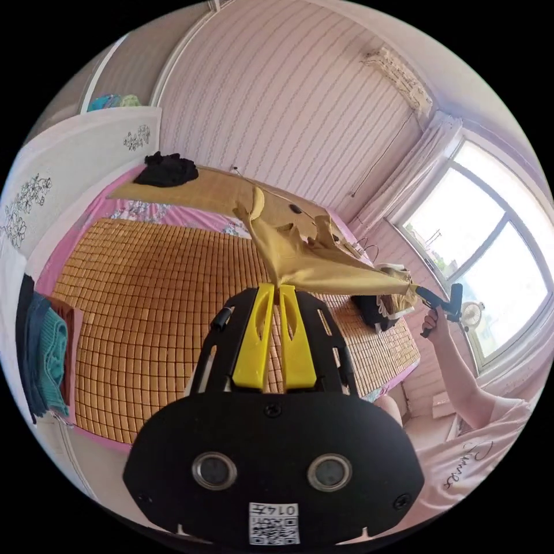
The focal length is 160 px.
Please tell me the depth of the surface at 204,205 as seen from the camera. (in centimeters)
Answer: Roughly 87.2cm.
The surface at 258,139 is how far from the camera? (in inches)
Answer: 48.6in, roughly.
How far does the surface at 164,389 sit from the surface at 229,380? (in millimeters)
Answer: I'd say 435mm.
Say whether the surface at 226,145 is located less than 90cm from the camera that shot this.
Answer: No
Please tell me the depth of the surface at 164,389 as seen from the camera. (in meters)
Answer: I'd say 0.300m.
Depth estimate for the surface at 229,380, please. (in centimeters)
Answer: It's roughly 6.0cm from the lens.
